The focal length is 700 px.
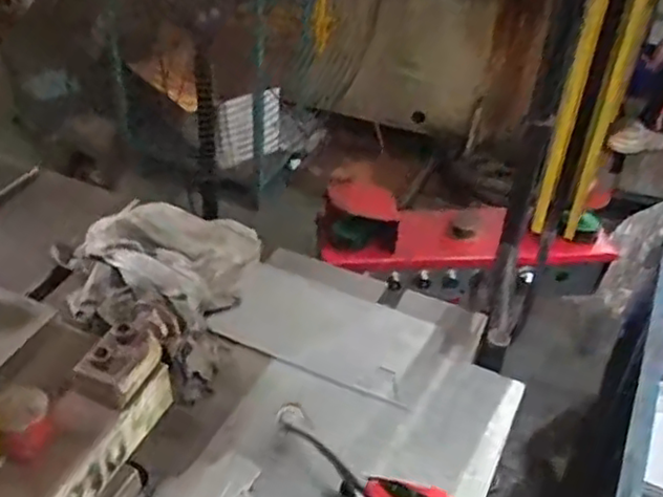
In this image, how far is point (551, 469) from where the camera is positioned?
2084mm

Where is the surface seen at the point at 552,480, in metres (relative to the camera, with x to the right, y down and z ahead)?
(0.656, 0.691, 2.086)

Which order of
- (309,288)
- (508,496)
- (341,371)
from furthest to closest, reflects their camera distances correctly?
1. (508,496)
2. (309,288)
3. (341,371)

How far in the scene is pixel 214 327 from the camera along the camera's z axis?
80.4 centimetres

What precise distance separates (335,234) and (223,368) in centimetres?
60.6

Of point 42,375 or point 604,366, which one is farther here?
point 604,366

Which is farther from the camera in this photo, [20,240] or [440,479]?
[20,240]

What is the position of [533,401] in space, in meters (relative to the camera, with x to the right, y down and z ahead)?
(0.630, 0.476, 2.190)

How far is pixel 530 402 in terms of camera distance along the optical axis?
2.184m

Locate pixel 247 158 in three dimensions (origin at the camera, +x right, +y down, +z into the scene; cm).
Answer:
(-32.2, -34.2, 268.0)

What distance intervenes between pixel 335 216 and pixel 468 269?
0.281 meters

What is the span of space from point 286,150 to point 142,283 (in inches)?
82.61

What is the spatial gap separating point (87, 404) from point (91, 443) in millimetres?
36

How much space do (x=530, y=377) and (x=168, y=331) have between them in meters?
1.746

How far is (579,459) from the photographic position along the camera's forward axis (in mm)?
2100

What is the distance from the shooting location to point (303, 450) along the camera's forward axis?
66.2 centimetres

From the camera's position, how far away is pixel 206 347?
2.589 feet

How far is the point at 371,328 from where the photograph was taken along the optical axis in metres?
0.813

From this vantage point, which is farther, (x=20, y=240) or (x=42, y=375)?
(x=20, y=240)

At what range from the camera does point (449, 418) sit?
735 millimetres

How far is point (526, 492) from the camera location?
80.24 inches

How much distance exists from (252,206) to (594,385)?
1480 mm

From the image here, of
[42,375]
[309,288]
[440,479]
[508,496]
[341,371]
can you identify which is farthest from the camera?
[508,496]
